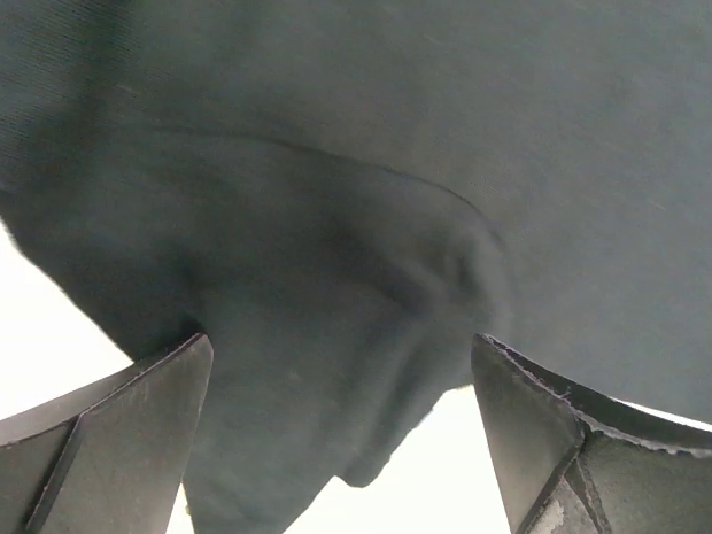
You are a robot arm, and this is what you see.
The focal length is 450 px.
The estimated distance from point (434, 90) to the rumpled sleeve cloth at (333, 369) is 105 mm.
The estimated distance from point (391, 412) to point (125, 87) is 157 mm.
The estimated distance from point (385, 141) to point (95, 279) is 94 mm.
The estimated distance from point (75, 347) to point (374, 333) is 99 mm.
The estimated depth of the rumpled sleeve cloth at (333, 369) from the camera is 173 mm.
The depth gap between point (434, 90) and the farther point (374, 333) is 41 mm.
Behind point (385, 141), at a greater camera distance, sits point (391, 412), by 65 mm.
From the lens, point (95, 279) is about 131 mm away.
